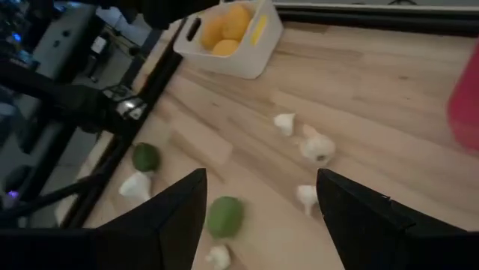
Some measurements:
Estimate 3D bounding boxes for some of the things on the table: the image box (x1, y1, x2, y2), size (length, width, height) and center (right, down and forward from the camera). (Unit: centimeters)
- white garlic bulb: [273, 113, 296, 136]; [2.9, 2.9, 2.3]; [7.2, -1.5, 36.1] cm

